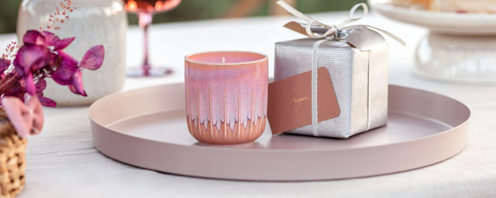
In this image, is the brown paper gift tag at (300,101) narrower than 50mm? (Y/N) N
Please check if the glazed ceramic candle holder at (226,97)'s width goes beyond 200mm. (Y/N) N
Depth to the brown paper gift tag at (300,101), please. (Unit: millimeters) 822
